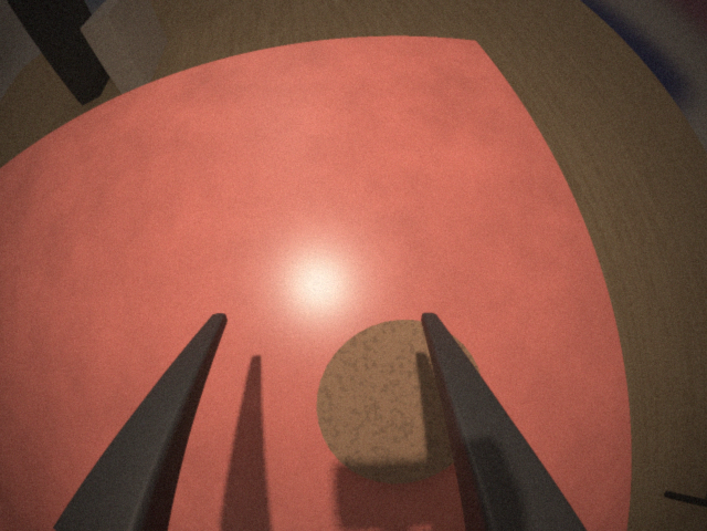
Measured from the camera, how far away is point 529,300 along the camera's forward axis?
16.9 cm

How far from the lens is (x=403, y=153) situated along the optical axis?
198mm

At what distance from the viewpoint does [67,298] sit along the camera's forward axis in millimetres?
158

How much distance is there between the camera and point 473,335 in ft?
0.530

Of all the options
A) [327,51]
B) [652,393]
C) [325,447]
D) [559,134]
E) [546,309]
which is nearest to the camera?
[325,447]

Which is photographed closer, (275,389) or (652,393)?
(275,389)

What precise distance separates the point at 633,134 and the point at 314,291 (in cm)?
272.7

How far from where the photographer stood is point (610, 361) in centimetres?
15.6

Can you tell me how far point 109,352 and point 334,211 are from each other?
0.176m

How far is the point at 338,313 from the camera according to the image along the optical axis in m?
0.164

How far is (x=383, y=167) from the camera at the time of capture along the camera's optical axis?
0.193 m

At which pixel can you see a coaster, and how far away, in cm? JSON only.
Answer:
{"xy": [386, 405], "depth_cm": 14.6}

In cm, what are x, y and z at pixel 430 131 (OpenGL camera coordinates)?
(5.7, 9.9, -20.5)

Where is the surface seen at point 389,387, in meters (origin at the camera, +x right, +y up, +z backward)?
(0.019, -0.063, -0.149)

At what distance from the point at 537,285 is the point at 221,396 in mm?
202

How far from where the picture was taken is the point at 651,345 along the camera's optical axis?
1004 mm

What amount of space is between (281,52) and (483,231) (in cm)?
24.1

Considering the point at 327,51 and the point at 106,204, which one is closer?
the point at 106,204
